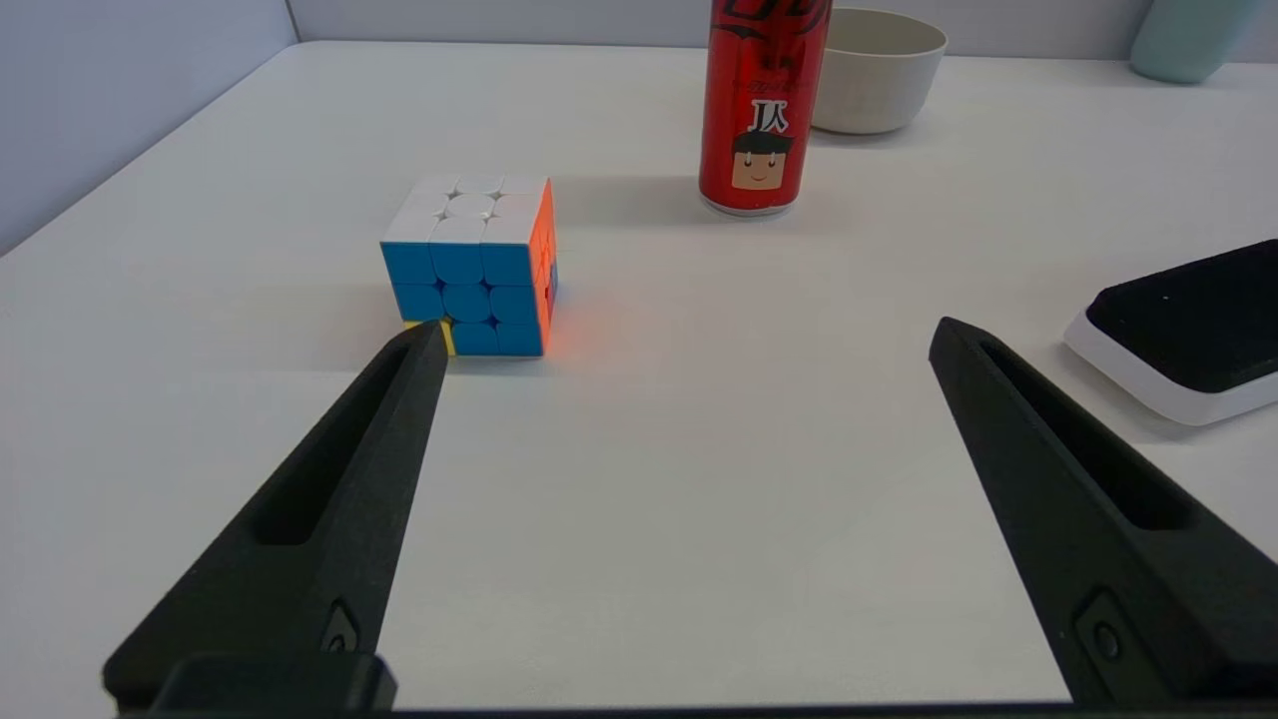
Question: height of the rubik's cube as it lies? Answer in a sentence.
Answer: It's 0.055m tall.

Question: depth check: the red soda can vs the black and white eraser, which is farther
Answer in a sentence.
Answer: The red soda can is deeper.

